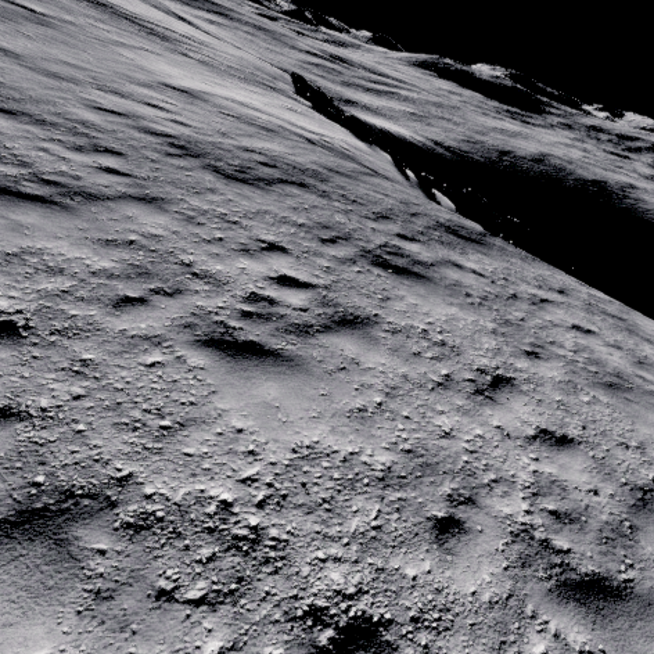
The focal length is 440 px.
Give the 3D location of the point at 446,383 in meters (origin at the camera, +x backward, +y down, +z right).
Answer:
(-5.60, 0.73, 1.56)

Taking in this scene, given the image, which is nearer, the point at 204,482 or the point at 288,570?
the point at 288,570

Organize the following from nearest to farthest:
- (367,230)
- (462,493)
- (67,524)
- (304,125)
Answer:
(67,524)
(462,493)
(367,230)
(304,125)

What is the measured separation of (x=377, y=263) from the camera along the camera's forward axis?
322 inches

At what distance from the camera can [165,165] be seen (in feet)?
30.2

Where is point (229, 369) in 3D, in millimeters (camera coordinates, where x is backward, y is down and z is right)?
(-4709, 452, -1009)

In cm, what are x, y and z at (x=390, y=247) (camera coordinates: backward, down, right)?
(-910, -162, 132)

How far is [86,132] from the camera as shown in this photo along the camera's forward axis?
945 cm

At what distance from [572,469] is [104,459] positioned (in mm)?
4781

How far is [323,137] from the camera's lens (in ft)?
55.5

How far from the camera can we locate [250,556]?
3.13 metres

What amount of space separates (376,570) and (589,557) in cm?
217

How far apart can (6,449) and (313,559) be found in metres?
2.38

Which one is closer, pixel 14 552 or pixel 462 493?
pixel 14 552

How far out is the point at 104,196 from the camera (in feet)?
23.9

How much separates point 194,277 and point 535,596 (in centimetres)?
515

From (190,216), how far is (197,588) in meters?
6.00

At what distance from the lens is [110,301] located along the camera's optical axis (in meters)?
5.11

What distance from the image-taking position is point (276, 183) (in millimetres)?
10349

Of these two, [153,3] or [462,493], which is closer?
[462,493]

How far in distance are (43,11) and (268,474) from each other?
2310 cm

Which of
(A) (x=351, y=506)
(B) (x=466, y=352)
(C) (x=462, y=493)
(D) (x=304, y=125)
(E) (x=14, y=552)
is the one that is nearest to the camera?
(E) (x=14, y=552)

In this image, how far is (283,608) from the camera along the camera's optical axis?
114 inches
